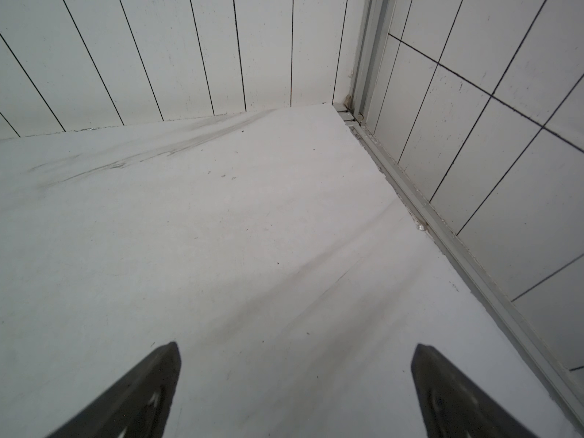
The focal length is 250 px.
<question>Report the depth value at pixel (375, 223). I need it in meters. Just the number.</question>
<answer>0.245</answer>
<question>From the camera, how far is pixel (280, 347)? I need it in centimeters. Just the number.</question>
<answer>17.0</answer>
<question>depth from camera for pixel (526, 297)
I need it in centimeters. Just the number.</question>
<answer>21.7</answer>
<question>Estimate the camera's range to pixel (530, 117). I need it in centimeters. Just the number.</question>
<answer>19.9</answer>
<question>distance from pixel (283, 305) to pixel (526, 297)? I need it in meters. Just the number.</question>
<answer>0.223</answer>
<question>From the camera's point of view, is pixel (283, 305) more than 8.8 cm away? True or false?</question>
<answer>True</answer>
